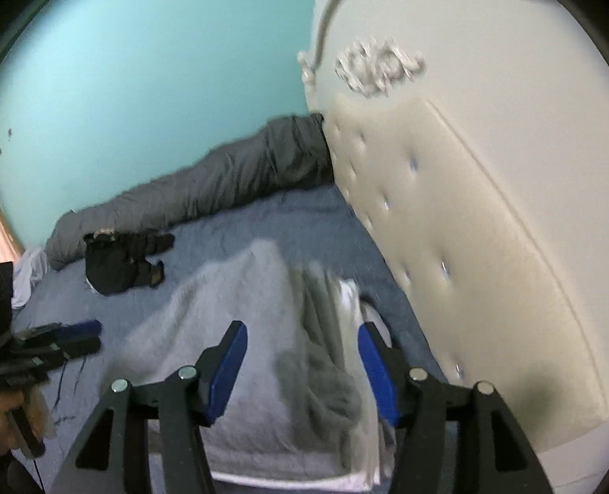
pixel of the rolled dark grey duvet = x=208, y=188
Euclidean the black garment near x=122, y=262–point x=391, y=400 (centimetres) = 99.1
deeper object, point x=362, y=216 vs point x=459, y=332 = point x=362, y=216
